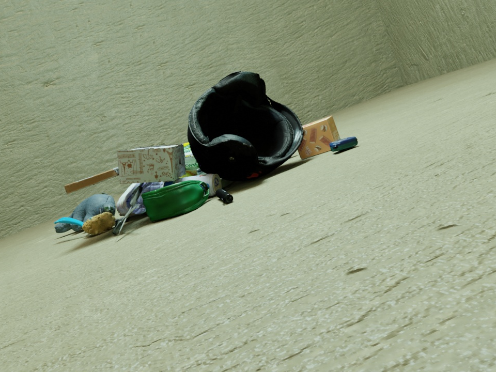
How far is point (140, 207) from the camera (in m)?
1.263
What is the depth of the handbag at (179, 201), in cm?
105.6
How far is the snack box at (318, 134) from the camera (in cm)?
120.9
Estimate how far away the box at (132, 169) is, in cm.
112.7
